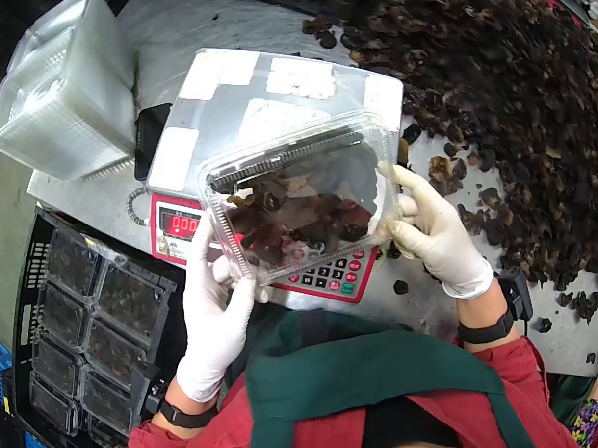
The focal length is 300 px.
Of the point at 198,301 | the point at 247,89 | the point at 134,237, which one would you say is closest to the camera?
the point at 198,301

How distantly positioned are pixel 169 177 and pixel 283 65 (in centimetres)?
20.6

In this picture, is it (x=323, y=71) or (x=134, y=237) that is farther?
(x=134, y=237)

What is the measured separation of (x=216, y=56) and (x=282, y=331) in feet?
1.271

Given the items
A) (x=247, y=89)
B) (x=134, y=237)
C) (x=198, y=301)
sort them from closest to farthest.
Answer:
(x=198, y=301) < (x=247, y=89) < (x=134, y=237)

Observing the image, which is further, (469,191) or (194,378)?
(469,191)

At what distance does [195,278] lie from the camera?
0.838 feet

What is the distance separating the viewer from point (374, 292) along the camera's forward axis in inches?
16.88

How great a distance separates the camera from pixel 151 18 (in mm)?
486

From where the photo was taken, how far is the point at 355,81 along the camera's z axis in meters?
0.354

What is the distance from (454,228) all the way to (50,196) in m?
0.679

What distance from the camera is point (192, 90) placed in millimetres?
352

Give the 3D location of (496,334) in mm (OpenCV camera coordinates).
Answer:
(229, 127, 277)

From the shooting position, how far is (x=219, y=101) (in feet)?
1.152

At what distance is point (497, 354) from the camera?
26.9 cm

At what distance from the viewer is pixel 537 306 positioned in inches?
17.12

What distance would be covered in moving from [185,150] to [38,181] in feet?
1.406

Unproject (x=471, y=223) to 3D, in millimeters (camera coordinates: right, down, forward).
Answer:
(277, -1, 427)

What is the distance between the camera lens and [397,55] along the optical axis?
0.470m

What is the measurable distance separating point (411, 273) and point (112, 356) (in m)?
0.598

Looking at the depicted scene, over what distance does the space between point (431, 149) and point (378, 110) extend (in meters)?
0.163

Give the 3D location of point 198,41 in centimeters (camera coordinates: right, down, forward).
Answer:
(-19.4, -36.1, 49.0)

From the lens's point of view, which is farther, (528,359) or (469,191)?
(469,191)
